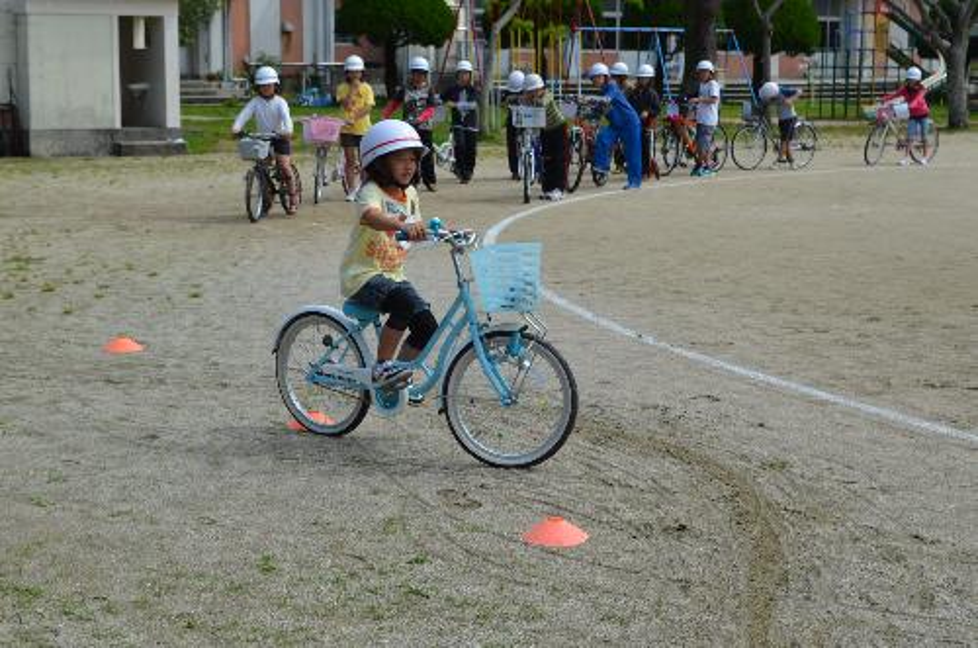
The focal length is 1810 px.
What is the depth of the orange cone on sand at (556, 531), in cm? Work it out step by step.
Edge pixels: (524, 535), (588, 535)
True size ~ 23.5 cm
Size in pixels = 588 - 524 = 64 px
Distance = focal length * true size / size in pixels = 1810 * 23.5 / 64 = 664.6 cm
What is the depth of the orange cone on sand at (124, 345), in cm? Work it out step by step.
Edge pixels: (105, 345), (143, 345)
True size ~ 23.2 cm
Size in pixels = 143 - 105 = 38 px
Distance = focal length * true size / size in pixels = 1810 * 23.2 / 38 = 1105.1 cm
